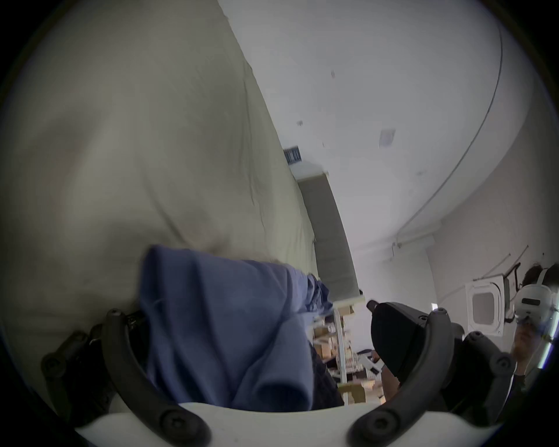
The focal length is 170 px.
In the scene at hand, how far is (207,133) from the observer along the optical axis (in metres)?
0.146

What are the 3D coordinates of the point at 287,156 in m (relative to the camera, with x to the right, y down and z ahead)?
(0.065, -0.584, 1.345)

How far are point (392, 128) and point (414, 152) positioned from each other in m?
0.584

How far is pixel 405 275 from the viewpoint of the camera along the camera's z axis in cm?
469.5

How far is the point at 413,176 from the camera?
175.8 cm

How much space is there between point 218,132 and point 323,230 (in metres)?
1.201

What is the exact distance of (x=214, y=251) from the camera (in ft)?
0.427

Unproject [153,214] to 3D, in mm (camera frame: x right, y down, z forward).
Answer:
(-72, -6, 76)

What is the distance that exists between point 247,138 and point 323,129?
1.091 m

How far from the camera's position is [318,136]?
118.2 cm

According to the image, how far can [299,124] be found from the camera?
1.069 m

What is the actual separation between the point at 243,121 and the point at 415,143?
1.896 m

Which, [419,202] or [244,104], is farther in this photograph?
[419,202]

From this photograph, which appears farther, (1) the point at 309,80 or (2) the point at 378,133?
(2) the point at 378,133

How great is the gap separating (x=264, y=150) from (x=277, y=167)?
17.0 centimetres

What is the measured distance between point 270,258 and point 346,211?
97.97 inches

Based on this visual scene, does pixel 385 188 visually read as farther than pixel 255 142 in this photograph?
Yes

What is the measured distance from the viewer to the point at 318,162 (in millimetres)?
1472

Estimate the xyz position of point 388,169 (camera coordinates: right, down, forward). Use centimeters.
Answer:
(129.0, -64.5, 162.3)

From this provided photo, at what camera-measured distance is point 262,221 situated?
0.277 m

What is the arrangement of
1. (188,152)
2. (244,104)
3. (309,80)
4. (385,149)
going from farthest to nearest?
(385,149)
(309,80)
(244,104)
(188,152)

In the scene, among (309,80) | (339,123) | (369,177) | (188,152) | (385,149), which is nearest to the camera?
(188,152)

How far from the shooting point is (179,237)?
0.310 ft
